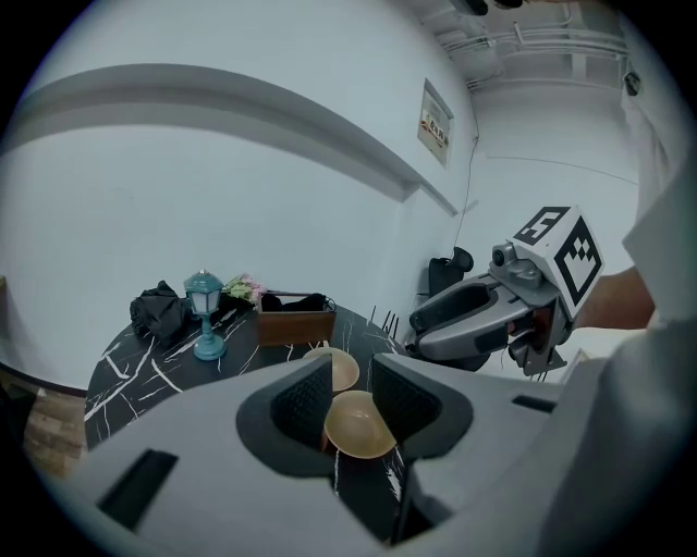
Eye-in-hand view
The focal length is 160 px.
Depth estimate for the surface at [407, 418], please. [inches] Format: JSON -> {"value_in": 2.4}
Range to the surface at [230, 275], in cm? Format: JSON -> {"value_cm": 57.2}
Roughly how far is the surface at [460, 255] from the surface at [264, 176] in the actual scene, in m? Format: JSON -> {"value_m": 1.345}
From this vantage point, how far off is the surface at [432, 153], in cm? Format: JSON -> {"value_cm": 84.4}
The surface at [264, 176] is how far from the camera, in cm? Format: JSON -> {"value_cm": 53.6}
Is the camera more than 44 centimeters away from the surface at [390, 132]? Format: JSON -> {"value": true}
